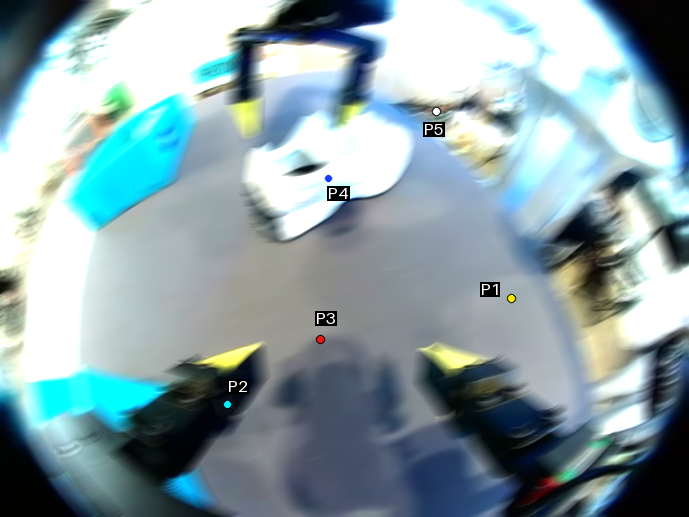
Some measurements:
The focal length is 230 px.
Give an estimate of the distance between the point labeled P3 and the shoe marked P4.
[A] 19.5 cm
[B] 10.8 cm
A

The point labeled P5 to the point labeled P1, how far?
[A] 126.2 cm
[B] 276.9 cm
B

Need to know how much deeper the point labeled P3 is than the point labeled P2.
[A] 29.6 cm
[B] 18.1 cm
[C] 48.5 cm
B

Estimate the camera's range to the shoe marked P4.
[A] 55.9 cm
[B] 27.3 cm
B

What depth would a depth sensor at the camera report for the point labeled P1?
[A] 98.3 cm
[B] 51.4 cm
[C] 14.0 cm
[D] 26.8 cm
D

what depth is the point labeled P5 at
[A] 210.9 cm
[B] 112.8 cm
A

